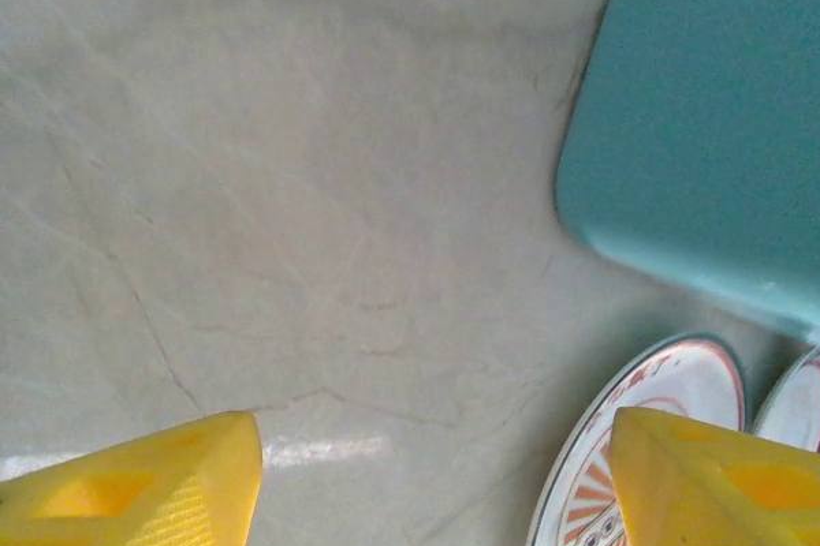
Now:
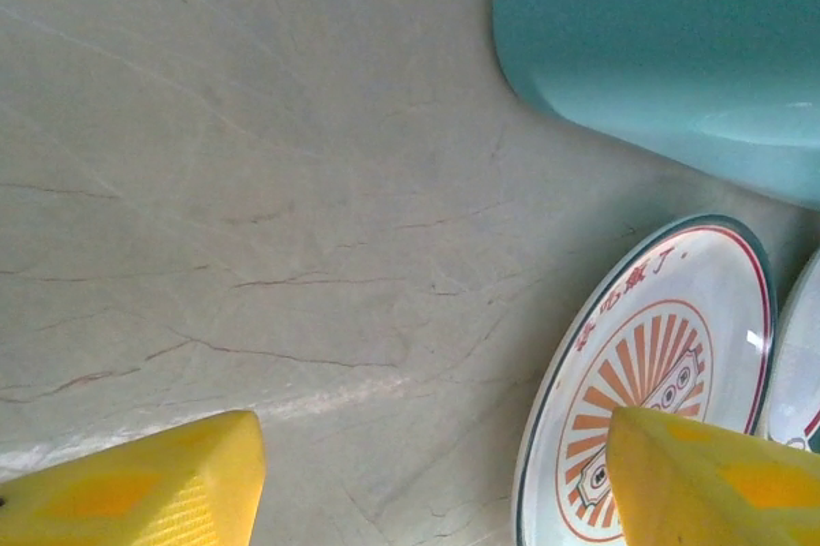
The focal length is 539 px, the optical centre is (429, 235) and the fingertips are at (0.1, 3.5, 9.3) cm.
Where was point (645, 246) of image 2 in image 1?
[649, 354]
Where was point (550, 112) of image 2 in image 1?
[589, 248]
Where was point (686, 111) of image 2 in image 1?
[688, 268]
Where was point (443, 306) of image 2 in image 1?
[491, 384]
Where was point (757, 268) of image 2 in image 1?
[736, 379]
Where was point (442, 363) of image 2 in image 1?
[484, 429]
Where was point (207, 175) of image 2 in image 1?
[356, 273]
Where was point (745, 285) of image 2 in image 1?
[724, 394]
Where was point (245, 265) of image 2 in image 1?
[367, 339]
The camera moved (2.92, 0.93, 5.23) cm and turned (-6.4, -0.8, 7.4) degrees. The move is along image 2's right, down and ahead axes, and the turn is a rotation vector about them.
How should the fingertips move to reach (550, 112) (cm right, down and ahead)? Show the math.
Same point in image 1: (589, 248)
Lens distortion: small
With the camera's turn undone = (589, 248) rotated by (6.4, 0.8, -7.4) degrees = (595, 166)
Shift in y = 166 - 112 = 54 px
Pixels from centre = 166 - 235 = -69 px
Depth = (focal length * move down - pixels from centre * move ahead) / shift = (539 * 0.93 - (-69) * 5.23) / 54 = (501.27 - (-360.87)) / 54 = 862.14 / 54 = 16.0 cm
Right of the camera = (x - centre x) * depth / focal length = (550 - 429) * 16.0 / 539 = 3.6 cm
Down from the camera = (y - centre y) * depth / focal length = (112 - 235) * 16.0 / 539 = -3.7 cm
From the fingertips = (right, down, depth) - fingertips = (3.6, -3.7, 16.0) - (0.1, 3.5, 9.3) = (3.5, -7.2, 6.7) cm
Between the fingers? no
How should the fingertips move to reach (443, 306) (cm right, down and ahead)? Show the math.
Same point in image 1: (491, 384)
Lens distortion: small
With the camera's turn undone = (491, 384) rotated by (6.4, 0.8, -7.4) degrees = (512, 312)
Shift in x = 512 - 443 = 69 px
Pixels from centre = 512 - 429 = 83 px
Depth = (focal length * move right - pixels from centre * move ahead) / shift = (539 * 2.92 - 83 * 5.23) / 69 = (1573.88 - 434.09) / 69 = 1139.79 / 69 = 16.5 cm
Right of the camera = (x - centre x) * depth / focal length = (443 - 429) * 16.5 / 539 = 0.4 cm
Down from the camera = (y - centre y) * depth / focal length = (306 - 235) * 16.5 / 539 = 2.2 cm
From the fingertips = (right, down, depth) - fingertips = (0.4, 2.2, 16.5) - (0.1, 3.5, 9.3) = (0.3, -1.3, 7.2) cm
Between the fingers? no
